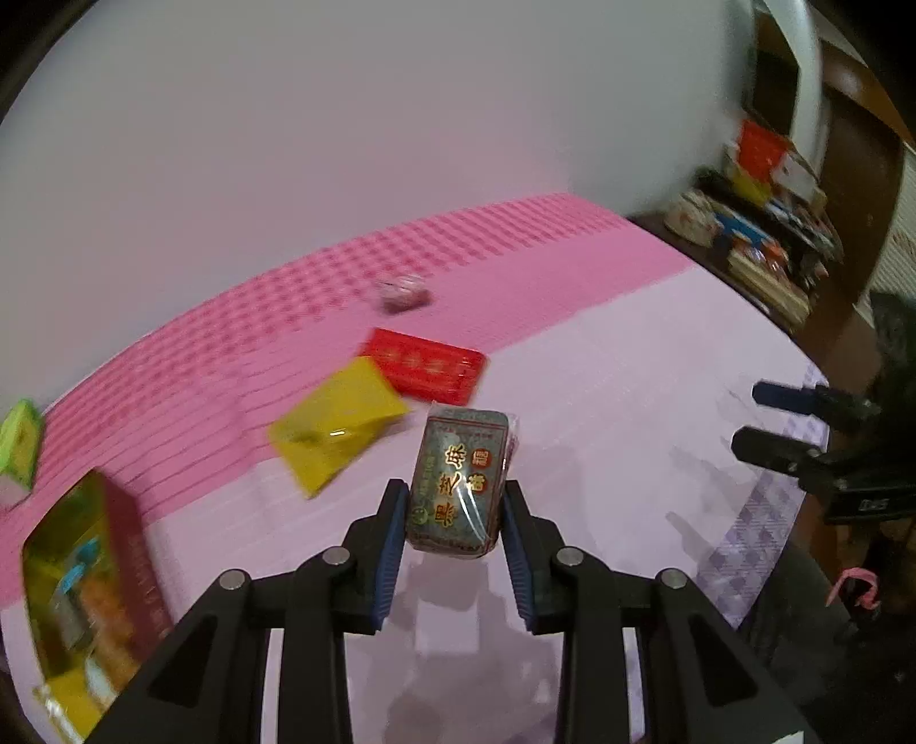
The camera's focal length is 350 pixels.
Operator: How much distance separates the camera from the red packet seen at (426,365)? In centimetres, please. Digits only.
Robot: 27.1
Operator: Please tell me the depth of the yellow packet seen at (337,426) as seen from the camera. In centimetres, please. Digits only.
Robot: 22.7
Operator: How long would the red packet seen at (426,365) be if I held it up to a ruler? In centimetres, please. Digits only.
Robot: 10.1
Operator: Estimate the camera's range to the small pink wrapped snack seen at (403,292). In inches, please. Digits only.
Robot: 12.7
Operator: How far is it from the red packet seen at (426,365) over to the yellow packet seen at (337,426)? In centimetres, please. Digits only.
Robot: 8.4
